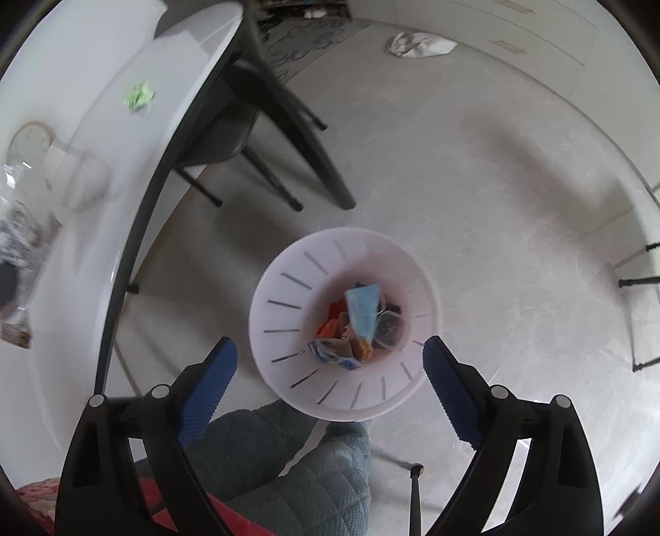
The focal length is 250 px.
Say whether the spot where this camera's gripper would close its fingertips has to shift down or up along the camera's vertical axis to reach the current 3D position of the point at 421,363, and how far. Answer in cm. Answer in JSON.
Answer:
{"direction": "down", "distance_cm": 8.2}

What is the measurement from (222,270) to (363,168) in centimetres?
70.1

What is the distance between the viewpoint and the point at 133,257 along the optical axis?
0.505 ft

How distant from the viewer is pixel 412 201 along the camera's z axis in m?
0.85

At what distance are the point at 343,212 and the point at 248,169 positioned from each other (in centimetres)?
53.0

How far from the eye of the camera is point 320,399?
332mm

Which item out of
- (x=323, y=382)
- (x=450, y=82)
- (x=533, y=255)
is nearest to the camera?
(x=323, y=382)

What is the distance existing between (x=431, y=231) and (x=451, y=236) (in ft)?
0.24

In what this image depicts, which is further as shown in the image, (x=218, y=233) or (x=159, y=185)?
(x=218, y=233)

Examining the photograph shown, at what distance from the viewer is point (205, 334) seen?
96.8cm

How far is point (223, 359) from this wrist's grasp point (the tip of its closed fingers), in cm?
5.6

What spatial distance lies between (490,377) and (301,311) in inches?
26.86

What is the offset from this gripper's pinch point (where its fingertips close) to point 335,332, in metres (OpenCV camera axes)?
(0.011, 0.077, 0.340)

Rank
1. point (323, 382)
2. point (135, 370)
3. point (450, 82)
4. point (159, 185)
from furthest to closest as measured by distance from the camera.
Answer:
point (135, 370)
point (450, 82)
point (323, 382)
point (159, 185)

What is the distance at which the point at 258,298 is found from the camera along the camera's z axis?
347mm

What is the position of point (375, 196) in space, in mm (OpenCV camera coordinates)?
(170, -271, 884)

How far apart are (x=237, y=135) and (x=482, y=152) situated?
2.937ft

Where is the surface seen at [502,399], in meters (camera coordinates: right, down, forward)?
(0.058, 0.043, 0.063)

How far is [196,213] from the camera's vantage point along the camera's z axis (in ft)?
3.64

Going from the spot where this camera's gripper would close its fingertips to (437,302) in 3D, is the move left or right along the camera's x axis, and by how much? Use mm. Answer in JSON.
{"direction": "right", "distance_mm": 128}

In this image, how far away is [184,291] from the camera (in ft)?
3.41

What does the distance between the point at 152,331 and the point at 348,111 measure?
4.776ft

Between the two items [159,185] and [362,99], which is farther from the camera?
[362,99]

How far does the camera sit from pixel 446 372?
0.288 ft

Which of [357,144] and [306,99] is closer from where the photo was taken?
[357,144]

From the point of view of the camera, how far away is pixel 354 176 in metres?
0.92

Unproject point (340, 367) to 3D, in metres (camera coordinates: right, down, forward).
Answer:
(0.022, 0.180, 0.456)
